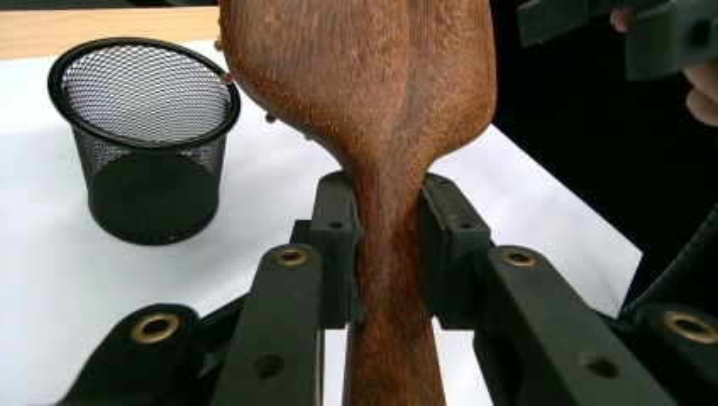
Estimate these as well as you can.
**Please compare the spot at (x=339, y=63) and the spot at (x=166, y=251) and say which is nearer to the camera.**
the spot at (x=339, y=63)

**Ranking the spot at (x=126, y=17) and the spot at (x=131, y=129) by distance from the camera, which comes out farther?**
the spot at (x=126, y=17)

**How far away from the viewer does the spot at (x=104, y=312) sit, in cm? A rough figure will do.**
approx. 21 centimetres

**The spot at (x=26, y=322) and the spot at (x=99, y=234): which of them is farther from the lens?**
the spot at (x=99, y=234)

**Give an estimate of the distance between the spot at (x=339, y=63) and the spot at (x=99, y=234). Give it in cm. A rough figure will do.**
approx. 22 centimetres

